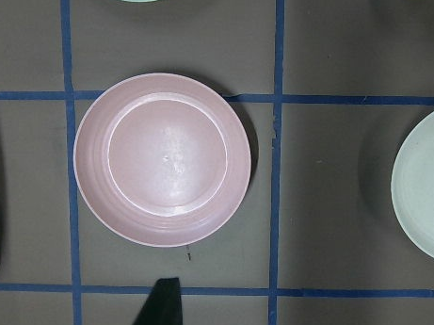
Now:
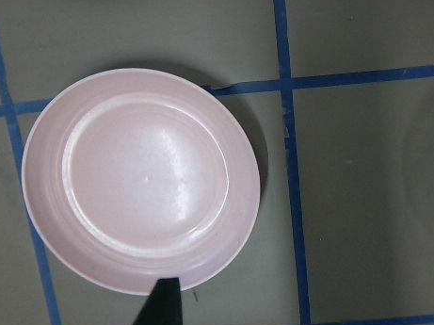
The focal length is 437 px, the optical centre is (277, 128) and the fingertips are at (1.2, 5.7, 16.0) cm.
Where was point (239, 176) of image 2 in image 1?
[235, 164]
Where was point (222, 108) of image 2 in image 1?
[230, 111]
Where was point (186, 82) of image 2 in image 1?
[206, 87]
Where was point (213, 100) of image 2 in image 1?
[224, 103]
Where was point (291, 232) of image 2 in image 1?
[269, 211]
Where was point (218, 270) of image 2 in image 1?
[210, 233]
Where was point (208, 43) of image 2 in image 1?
[225, 62]
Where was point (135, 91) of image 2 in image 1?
[167, 91]
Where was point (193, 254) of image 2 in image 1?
[192, 220]
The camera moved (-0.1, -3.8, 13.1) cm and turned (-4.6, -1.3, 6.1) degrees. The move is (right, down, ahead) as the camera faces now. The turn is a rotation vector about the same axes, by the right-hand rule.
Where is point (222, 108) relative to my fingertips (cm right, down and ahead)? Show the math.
Same point in image 1: (230, 111)
Lens distortion: small
Corrected for the turn = (230, 111) rotated by (4.6, 1.3, -6.1) degrees = (236, 80)
Disparity in y = 80 - 108 = -28 px
Pixels from centre = 80 - 128 = -48 px
Depth = (focal length · move down - pixels from centre · move ahead) / disparity = (437 · (-3.8) - (-48) · 13.1) / (-28) = (-1660.6 - (-628.8)) / (-28) = -1031.8 / (-28) = 36.9 cm
Right of the camera = (x - centre x) · depth / focal length = (222 - 277) · 36.9 / 437 = -4.6 cm
Down from the camera = (y - centre y) · depth / focal length = (108 - 128) · 36.9 / 437 = -1.7 cm
From the fingertips = (right, down, depth) - fingertips = (-4.6, -1.7, 36.9) - (1.2, 5.7, 16.0) = (-5.8, -7.4, 20.9) cm
Is that point where the fingertips would close? no
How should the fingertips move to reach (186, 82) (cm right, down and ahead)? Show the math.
Same point in image 1: (206, 87)
Lens distortion: small
Corrected for the turn = (206, 87) rotated by (4.6, 1.3, -6.1) degrees = (210, 59)
Disparity in x = 210 - 186 = 24 px
Pixels from centre = 210 - 277 = -67 px
Depth = (focal length · move right - pixels from centre · move ahead) / disparity = (437 · (-0.1) - (-67) · 13.1) / 24 = (-43.7 - (-877.7)) / 24 = 834 / 24 = 34.8 cm
Right of the camera = (x - centre x) · depth / focal length = (186 - 277) · 34.8 / 437 = -7.2 cm
Down from the camera = (y - centre y) · depth / focal length = (82 - 128) · 34.8 / 437 = -3.7 cm
From the fingertips = (right, down, depth) - fingertips = (-7.2, -3.7, 34.8) - (1.2, 5.7, 16.0) = (-8.4, -9.4, 18.8) cm
Is that point where the fingertips would close? no
